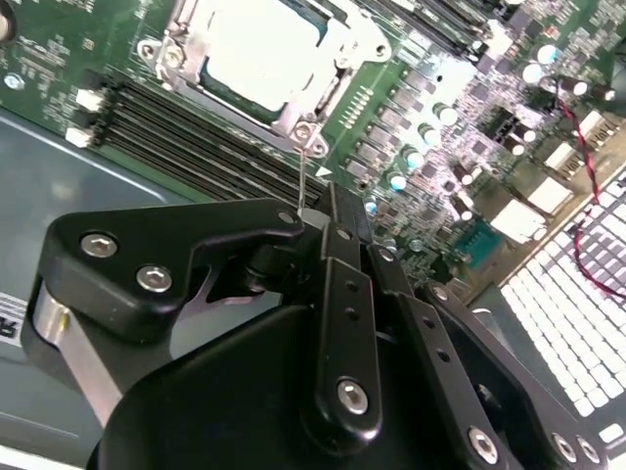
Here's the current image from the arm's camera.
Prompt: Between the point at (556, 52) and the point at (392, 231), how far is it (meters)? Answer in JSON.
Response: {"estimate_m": 0.119}

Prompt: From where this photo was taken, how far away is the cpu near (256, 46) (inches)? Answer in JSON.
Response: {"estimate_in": 6.8}

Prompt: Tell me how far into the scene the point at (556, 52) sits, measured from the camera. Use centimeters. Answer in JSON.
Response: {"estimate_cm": 18.2}

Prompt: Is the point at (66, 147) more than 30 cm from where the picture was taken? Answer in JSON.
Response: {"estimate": false}

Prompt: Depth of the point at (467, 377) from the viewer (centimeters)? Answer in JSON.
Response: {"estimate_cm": 8.3}

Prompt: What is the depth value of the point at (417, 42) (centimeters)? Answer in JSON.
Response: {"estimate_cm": 18.0}

